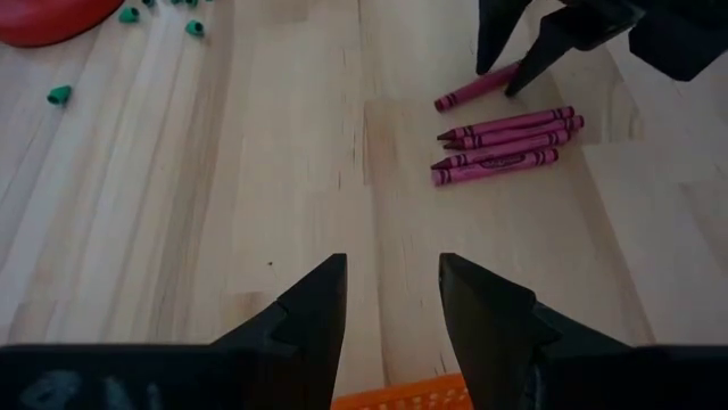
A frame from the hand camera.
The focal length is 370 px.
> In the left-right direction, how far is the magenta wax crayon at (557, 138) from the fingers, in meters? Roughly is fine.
right 0.11m
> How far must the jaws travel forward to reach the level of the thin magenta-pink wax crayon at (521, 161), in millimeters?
approx. 135mm
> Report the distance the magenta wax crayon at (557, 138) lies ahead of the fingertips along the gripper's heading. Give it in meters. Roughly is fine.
approx. 0.15m
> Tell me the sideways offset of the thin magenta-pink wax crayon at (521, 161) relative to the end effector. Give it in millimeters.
right 89mm
